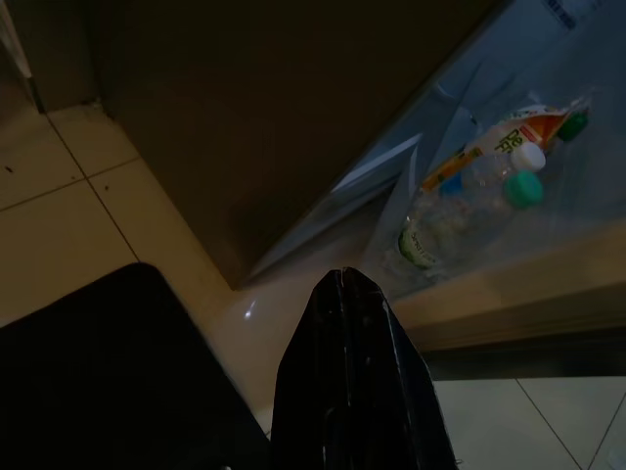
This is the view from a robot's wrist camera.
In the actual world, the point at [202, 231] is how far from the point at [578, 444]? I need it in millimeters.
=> 978
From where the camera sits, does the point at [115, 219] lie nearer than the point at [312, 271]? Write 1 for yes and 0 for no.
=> 1
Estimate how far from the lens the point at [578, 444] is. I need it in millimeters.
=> 907
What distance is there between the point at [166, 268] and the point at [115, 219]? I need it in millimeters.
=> 126
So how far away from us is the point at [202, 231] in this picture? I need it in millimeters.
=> 688
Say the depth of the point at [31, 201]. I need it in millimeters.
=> 653
